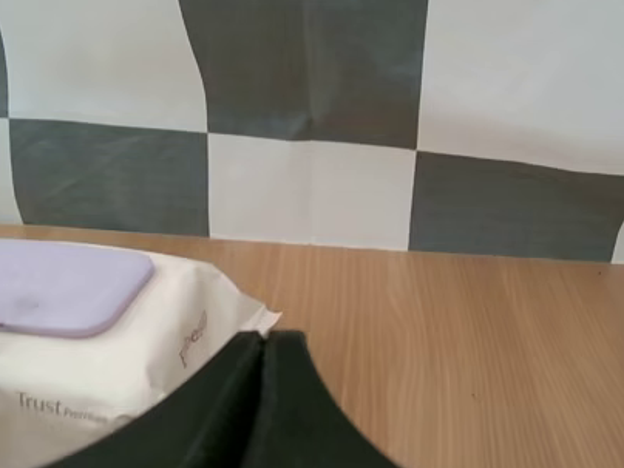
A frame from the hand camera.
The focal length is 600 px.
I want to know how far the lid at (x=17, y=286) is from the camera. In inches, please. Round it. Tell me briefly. The camera depth at the lid at (x=17, y=286) is 11 inches.
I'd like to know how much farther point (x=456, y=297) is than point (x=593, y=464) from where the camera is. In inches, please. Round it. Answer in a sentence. Point (x=456, y=297) sits deeper in the scene than point (x=593, y=464), by 4 inches.
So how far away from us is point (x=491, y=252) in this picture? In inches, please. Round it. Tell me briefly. Point (x=491, y=252) is at a depth of 18 inches.
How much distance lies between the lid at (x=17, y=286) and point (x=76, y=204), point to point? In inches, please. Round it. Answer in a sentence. The 3D distance between the lid at (x=17, y=286) and point (x=76, y=204) comes to 8 inches.
